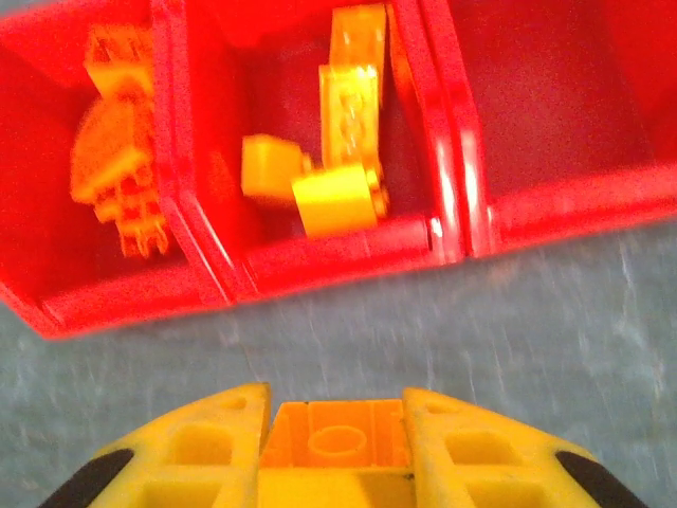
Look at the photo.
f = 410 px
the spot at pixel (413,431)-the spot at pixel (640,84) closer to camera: spot at pixel (413,431)
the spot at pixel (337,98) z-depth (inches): 9
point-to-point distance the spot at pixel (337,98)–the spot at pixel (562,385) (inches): 7
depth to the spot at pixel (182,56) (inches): 8
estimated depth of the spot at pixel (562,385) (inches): 8
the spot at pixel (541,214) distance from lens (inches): 7
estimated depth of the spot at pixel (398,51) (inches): 8
